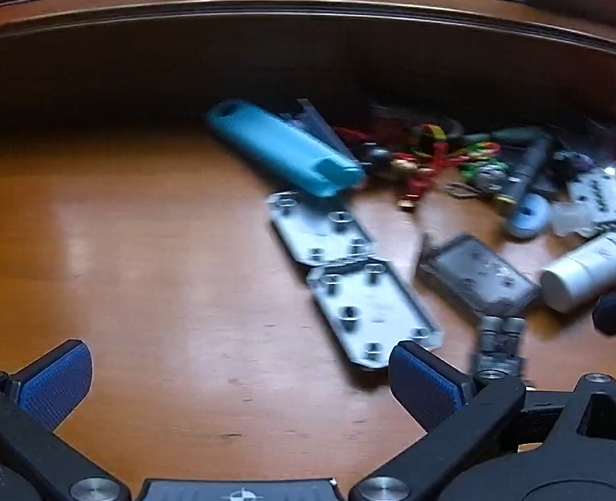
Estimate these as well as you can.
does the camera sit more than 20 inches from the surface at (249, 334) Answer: no
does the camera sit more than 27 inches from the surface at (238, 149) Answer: no
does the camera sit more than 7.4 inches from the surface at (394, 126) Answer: yes
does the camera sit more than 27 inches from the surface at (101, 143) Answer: no
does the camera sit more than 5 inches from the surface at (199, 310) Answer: yes
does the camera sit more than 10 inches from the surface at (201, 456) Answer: no
